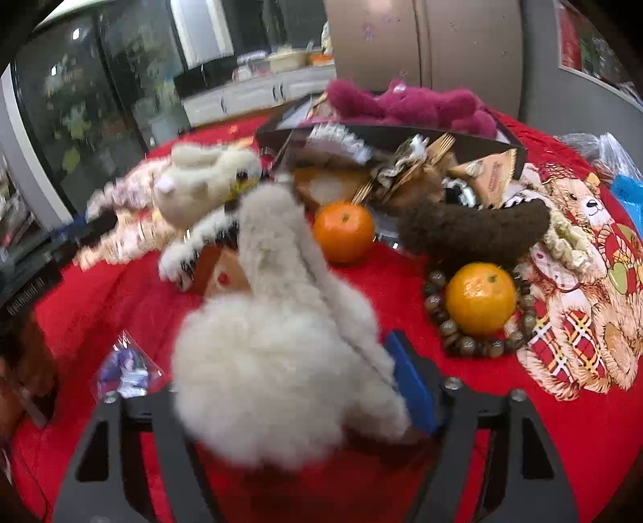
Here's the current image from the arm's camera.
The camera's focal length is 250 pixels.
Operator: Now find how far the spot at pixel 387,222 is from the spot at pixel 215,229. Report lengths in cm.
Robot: 12.1
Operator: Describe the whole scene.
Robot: A round table with a red, teddy-bear-patterned cloth holds fluffy plush items, two orange fruits, a beaded loop and a dark tray full of wrapped things. Black gripper jaws reach in from the bottom edge. Behind the table are white cabinets, a counter and large dark glass panels.
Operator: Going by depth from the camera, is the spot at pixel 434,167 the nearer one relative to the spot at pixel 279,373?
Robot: no
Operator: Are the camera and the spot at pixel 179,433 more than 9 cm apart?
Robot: no
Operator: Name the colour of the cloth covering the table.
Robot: Red
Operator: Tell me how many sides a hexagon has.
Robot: Six sides
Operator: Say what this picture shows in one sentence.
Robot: A gripper's camera looks over a red-covered table scattered with fluffy plush items, orange fruits and a tray of wrapped things.
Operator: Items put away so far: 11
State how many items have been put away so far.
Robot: 11 items
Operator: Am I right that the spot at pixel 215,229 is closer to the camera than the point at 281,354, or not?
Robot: no
